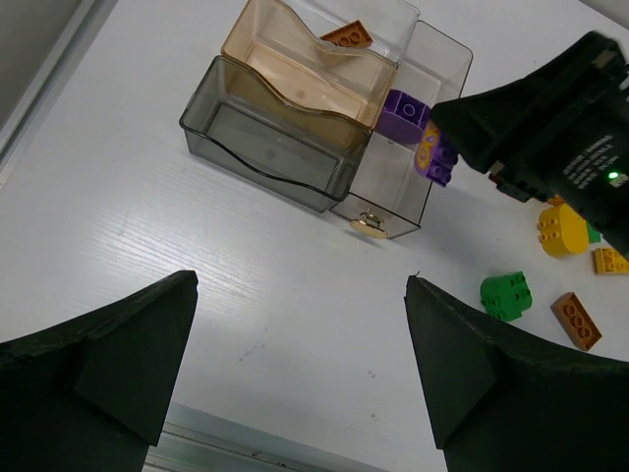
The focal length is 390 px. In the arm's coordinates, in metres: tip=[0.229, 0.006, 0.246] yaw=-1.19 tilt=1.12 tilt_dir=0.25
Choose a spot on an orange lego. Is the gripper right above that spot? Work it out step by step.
Orange lego: at (568, 310)
Where the gripper would land: (245, 307)
Error right in the image ≈ 0.384 m
Error up in the image ≈ 0.002 m
Image right, in the arm's axes = (cos(yaw), sin(yaw)) = (cos(-1.19), sin(-1.19)) = (0.372, -0.928)
Image up, in the arm's axes = (-sin(yaw), cos(yaw)) = (0.928, 0.372)
Move = error right × image right + error up × image up = 0.384 × (0.372, -0.928) + 0.002 × (0.928, 0.372) = (0.145, -0.356) m
New position = tip + move = (0.229, 0.006) + (0.145, -0.356) = (0.374, -0.350) m
Length of the move = √(0.145² + (-0.356)²) = 0.384 m
Lined up (within 0.02 m)? 0.384 ≥ 0.02, so no
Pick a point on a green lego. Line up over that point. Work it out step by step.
Green lego: at (505, 295)
Where the gripper would land: (245, 307)
Error right in the image ≈ 0.278 m
Error up in the image ≈ 0.016 m
Image right, in the arm's axes = (cos(yaw), sin(yaw)) = (cos(-1.19), sin(-1.19)) = (0.372, -0.928)
Image up, in the arm's axes = (-sin(yaw), cos(yaw)) = (0.928, 0.372)
Move = error right × image right + error up × image up = 0.278 × (0.372, -0.928) + 0.016 × (0.928, 0.372) = (0.118, -0.252) m
New position = tip + move = (0.229, 0.006) + (0.118, -0.252) = (0.347, -0.246) m
Length of the move = √(0.118² + (-0.252)²) = 0.278 m
Already lined up (within 0.02 m)? 0.278 ≥ 0.02, so no
